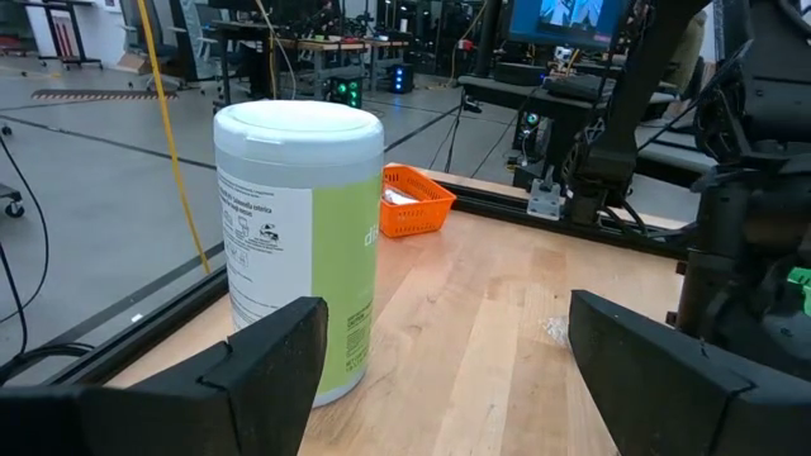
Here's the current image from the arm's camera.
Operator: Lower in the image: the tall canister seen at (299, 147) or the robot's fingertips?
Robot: the robot's fingertips
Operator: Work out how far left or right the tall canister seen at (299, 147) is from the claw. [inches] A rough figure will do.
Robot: left by 3
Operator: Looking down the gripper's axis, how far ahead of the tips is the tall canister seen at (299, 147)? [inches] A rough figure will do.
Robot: 5
